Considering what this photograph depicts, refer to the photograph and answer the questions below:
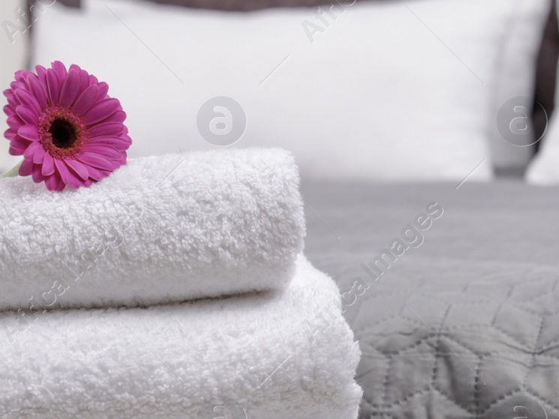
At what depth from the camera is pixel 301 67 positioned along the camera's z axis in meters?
1.59

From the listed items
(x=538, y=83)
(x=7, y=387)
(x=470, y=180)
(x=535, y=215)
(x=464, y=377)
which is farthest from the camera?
(x=538, y=83)

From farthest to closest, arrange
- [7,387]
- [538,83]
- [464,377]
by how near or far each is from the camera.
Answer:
[538,83], [464,377], [7,387]

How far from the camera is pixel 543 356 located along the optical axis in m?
0.62

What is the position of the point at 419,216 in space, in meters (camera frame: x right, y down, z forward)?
(0.16, 0.01, 1.12)

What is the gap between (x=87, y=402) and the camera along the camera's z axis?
17.3 inches

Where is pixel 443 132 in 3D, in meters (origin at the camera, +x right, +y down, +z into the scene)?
(0.25, -0.12, 1.53)

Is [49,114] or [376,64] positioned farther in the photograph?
[376,64]

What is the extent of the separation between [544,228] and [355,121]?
572 mm

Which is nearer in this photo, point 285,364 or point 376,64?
point 285,364

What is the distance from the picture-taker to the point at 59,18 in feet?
6.04

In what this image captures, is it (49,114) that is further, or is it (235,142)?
(235,142)

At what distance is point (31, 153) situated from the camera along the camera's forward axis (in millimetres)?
461

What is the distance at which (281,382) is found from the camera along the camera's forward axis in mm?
446

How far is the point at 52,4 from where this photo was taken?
1.97m

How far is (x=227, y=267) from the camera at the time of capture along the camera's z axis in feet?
1.48

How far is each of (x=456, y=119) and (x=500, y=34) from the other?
0.19 m

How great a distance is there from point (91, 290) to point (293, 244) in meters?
0.09

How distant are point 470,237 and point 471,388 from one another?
1.21ft

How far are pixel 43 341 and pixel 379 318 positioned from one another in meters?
0.28

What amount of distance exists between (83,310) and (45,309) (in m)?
0.02

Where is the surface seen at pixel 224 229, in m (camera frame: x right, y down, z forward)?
(-0.02, 0.01, 0.45)

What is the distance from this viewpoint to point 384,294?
70 centimetres
